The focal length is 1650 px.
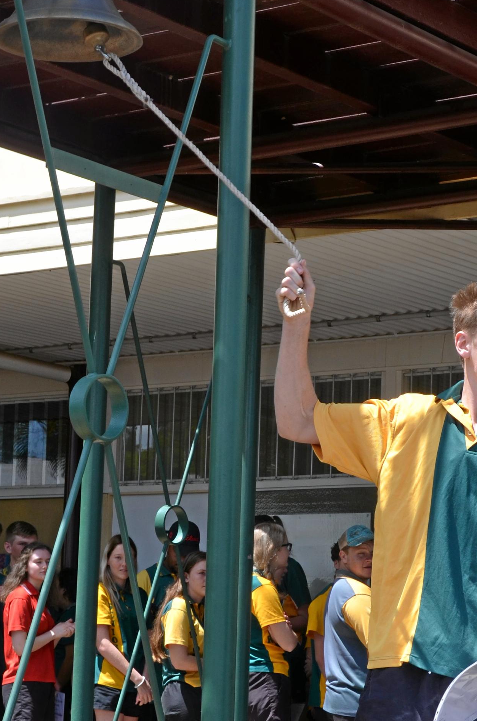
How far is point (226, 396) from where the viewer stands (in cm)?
503

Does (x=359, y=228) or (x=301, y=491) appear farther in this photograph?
(x=301, y=491)

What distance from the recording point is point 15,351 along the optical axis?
13584 mm

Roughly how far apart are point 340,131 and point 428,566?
329cm

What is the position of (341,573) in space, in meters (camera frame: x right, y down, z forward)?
(0.55, 1.13, 8.71)

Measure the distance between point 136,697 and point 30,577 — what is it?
102cm

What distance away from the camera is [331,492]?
12411mm

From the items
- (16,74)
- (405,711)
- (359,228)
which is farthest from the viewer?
(359,228)

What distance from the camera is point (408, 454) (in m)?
4.52

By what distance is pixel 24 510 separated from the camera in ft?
46.6

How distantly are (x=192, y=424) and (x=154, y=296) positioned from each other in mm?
2072

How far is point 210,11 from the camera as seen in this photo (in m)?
6.67

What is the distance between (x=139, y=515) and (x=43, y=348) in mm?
1559

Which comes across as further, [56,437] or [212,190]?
[56,437]

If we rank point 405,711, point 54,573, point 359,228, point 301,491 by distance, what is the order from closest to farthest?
1. point 405,711
2. point 54,573
3. point 359,228
4. point 301,491

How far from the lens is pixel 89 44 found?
199 inches

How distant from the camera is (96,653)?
820cm

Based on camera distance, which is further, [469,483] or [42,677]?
[42,677]

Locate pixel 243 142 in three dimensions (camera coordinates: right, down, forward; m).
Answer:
(0.02, -0.68, 5.19)

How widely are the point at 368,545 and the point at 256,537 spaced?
1388 millimetres

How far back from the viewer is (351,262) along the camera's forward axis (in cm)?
1034

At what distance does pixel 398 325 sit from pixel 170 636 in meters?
3.85

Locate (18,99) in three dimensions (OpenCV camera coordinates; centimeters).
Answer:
(-98, -116, 740)
